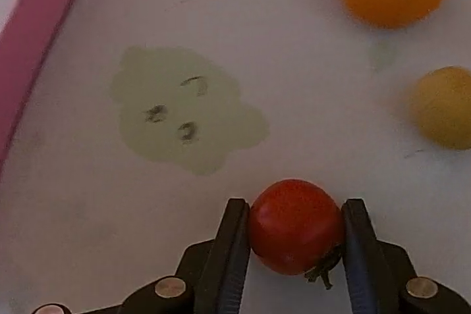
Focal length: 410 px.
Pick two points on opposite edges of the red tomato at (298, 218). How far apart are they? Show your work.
True span ≈ 2.7 cm
Edges: (283, 274), (309, 182)
Apparent span = √((309 − 283)² + (274 − 182)²) = 96 px
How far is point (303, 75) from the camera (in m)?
0.145
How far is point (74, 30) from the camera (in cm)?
16.4
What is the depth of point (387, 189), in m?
0.129
